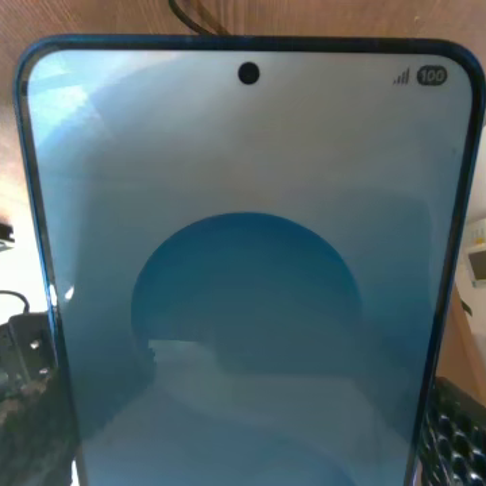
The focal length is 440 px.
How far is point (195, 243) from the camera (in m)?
0.08
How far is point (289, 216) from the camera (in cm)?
7.8
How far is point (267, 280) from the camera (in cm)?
8.2
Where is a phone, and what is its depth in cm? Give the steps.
Pixel: (250, 162)
Opposite edges: (42, 259), (455, 262)
Size in the image = sqrt((455 - 42)^2 + (262 - 259)^2) = 413 px
Actual size ≈ 7.6 cm
Depth = focal length * actual size / size in the image = 440 * 7.6 / 413 = 8.1 cm
